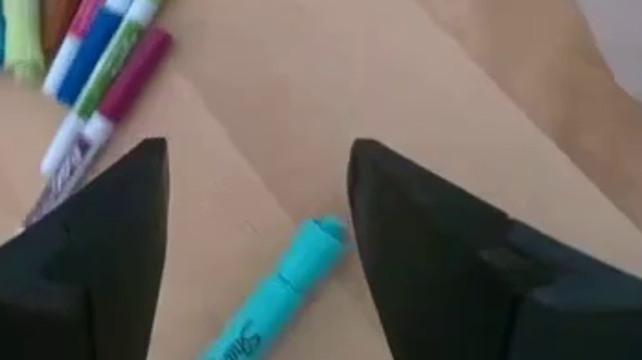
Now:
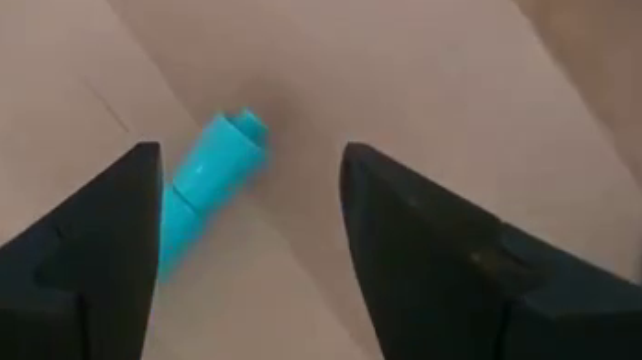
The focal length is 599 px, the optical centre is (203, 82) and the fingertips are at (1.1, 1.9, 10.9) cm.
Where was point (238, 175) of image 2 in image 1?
[324, 262]
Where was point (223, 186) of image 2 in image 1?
[314, 271]
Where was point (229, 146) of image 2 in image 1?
[316, 240]
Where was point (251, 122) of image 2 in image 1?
[333, 223]
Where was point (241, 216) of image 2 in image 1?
[333, 300]
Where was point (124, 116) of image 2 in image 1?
[245, 222]
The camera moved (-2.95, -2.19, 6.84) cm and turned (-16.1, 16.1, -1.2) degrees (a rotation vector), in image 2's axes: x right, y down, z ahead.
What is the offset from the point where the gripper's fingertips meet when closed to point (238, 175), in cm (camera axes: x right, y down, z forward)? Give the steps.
In image 1: (324, 262)
Lens distortion: small
Without the rotation = (324, 262) rotated by (16.1, -16.1, 1.2) degrees = (150, 87)
Shift in x = 150 − 238 = -88 px
Pixels from centre = 150 − 203 = -53 px
Depth = (focal length × move right − pixels from centre × move ahead) / shift = (599 × (-2.95) − (-53) × 6.84) / (-88) = (-1767.05 − (-362.52)) / (-88) = -1404.53 / (-88) = 16.0 cm
Right of the camera = (x − centre x) × depth / focal length = (238 − 203) × 16.0 / 599 = 0.9 cm
Down from the camera = (y − centre y) × depth / focal length = (175 − 82) × 16.0 / 599 = 2.5 cm
From the fingertips = (right, down, depth) − fingertips = (0.9, 2.5, 16.0) − (1.1, 1.9, 10.9) = (-0.2, 0.6, 5.1) cm
Would the fingertips close on that exact spot? no
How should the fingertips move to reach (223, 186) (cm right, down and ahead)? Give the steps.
In image 1: (314, 271)
Lens distortion: small
Without the rotation = (314, 271) rotated by (16.1, -16.1, 1.2) degrees = (140, 95)
Shift in y = 95 − 186 = -91 px
Pixels from centre = 95 − 82 = 13 px
Depth = (focal length × move down − pixels from centre × move ahead) / shift = (599 × (-2.19) − 13 × 6.84) / (-91) = (-1311.81 − 88.92) / (-91) = -1400.73 / (-91) = 15.4 cm
Right of the camera = (x − centre x) × depth / focal length = (223 − 203) × 15.4 / 599 = 0.5 cm
Down from the camera = (y − centre y) × depth / focal length = (186 − 82) × 15.4 / 599 = 2.7 cm
From the fingertips = (right, down, depth) − fingertips = (0.5, 2.7, 15.4) − (1.1, 1.9, 10.9) = (-0.6, 0.8, 4.5) cm
Would the fingertips close on that exact spot? no
